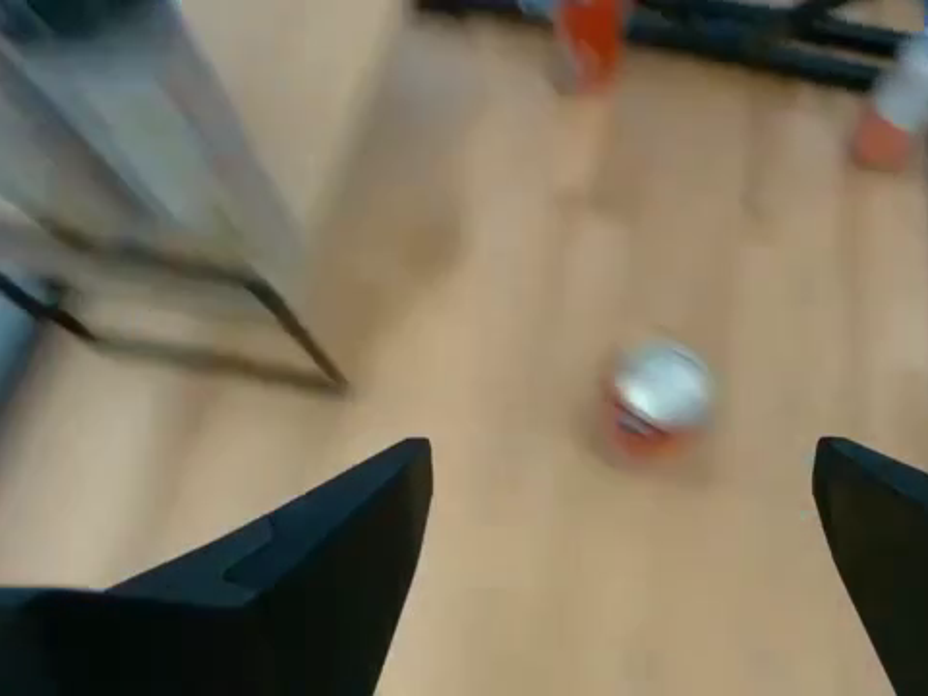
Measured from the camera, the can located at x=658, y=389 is 37.1 centimeters away.
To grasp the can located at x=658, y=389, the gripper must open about 6.2 centimeters.
